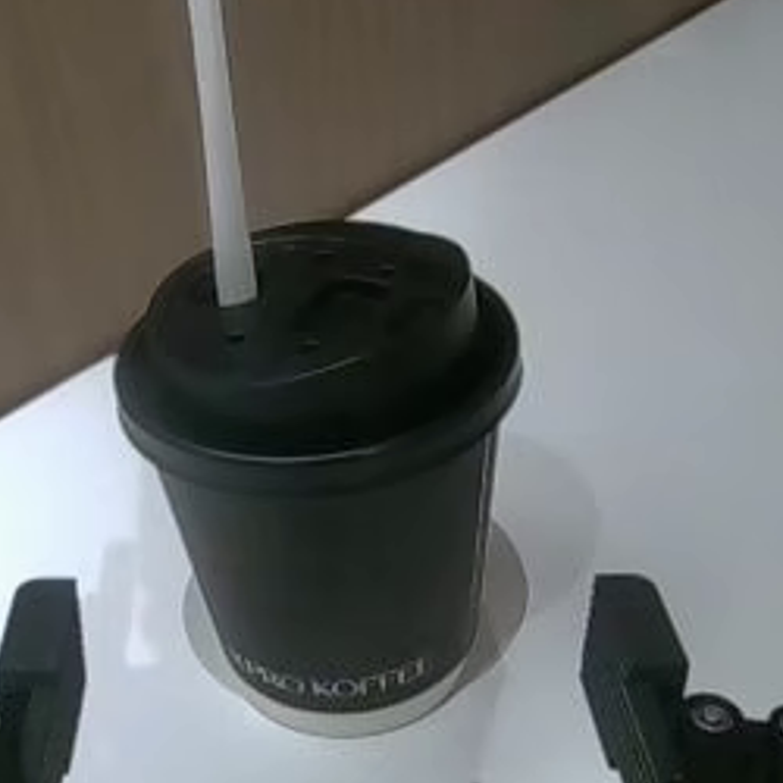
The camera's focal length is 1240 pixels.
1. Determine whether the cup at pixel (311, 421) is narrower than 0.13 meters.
Yes
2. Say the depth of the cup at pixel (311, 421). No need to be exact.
Approximately 24 centimeters
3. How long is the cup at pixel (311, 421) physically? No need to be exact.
Approximately 12 centimeters
